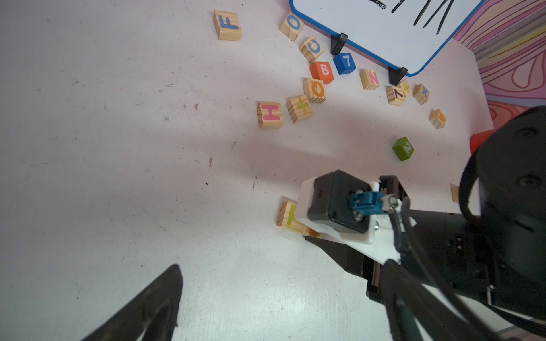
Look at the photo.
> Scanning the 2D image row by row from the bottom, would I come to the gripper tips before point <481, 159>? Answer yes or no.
yes
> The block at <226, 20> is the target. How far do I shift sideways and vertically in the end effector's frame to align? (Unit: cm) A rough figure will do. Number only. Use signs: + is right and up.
(-6, 14)
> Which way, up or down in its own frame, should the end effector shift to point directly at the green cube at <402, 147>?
down
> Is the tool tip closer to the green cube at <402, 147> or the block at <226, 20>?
block
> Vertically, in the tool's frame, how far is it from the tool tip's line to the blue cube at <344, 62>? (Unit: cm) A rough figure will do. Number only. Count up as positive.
9
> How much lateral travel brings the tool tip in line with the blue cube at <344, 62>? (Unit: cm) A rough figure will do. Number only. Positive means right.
12
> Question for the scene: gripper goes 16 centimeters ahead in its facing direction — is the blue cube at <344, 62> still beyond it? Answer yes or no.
yes
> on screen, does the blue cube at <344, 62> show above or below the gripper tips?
above
